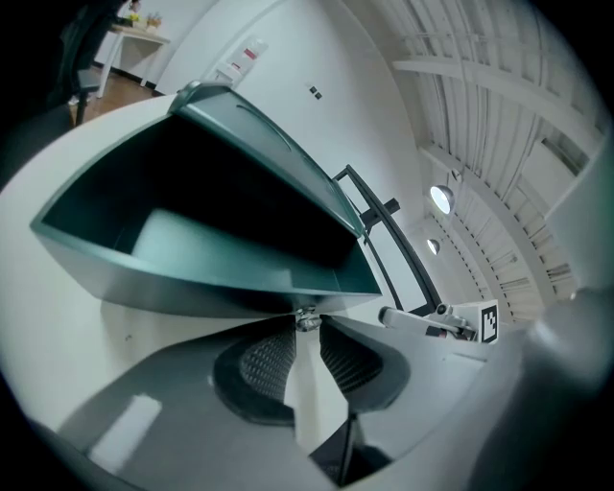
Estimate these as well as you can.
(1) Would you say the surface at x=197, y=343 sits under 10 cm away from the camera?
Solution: Yes.
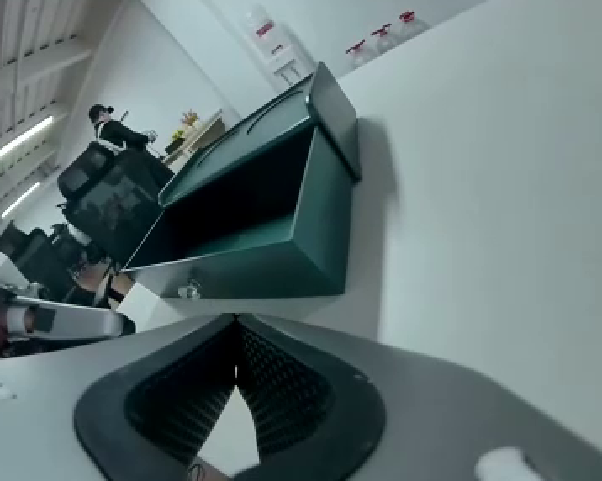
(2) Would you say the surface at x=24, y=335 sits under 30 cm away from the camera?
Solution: Yes.
